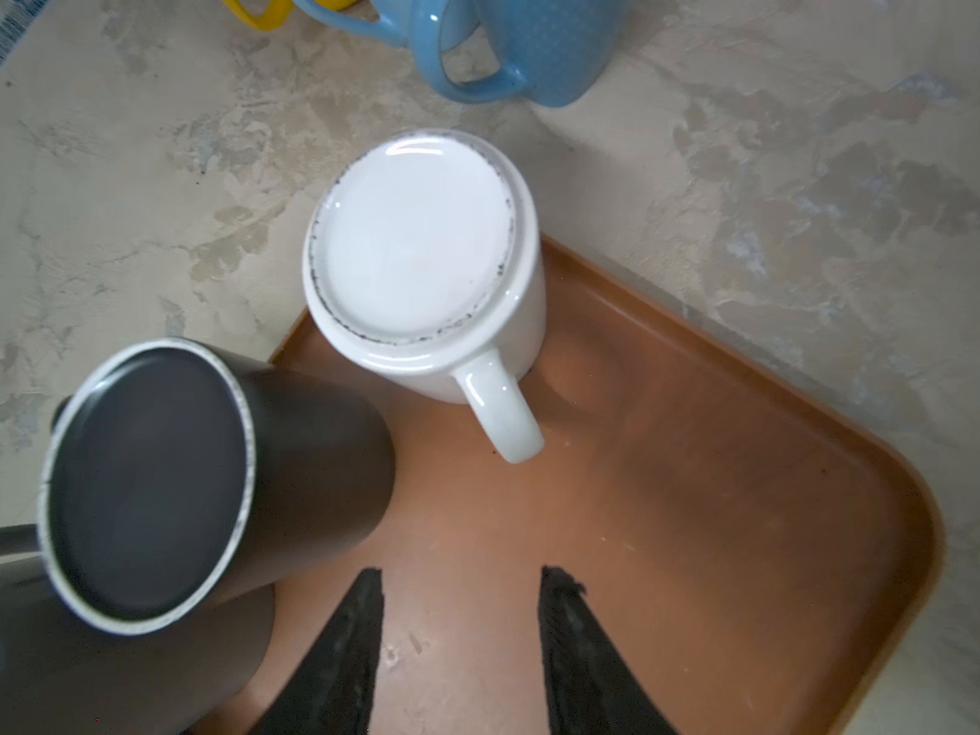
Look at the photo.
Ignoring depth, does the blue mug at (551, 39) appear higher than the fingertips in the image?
yes

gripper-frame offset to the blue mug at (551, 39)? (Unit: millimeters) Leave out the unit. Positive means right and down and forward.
[42, -124, 158]

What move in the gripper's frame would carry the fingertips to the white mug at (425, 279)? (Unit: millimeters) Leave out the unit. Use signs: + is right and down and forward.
[-10, -50, 66]

